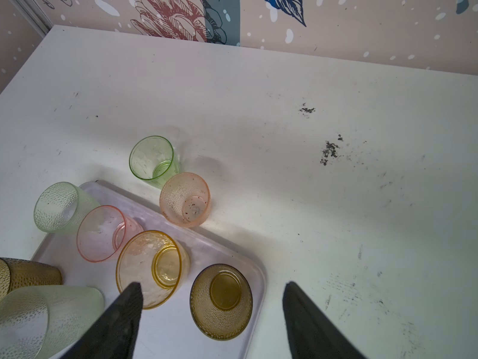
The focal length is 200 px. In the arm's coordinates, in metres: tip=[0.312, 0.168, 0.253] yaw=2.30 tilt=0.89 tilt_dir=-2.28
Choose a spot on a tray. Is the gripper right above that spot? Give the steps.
Tray: at (170, 337)
Spot straight below the gripper: (235, 277)
Error right in the picture ≈ -0.098 m
Error up in the picture ≈ -0.075 m
Picture right, in the arm's axes = (cos(yaw), sin(yaw)) = (cos(2.30), sin(2.30)) = (-0.666, 0.746)
Picture up, in the arm's axes = (-sin(yaw), cos(yaw)) = (-0.746, -0.666)
Move = error right × picture right + error up × picture up = -0.098 × (-0.666, 0.746) + (-0.075) × (-0.746, -0.666) = (0.121, -0.023) m
New position = tip + move = (0.312, 0.168) + (0.121, -0.023) = (0.433, 0.145) m
Distance to move = √(0.121² + (-0.023)²) = 0.123 m
Lined up (within 0.02 m)? 0.123 ≥ 0.02, so no
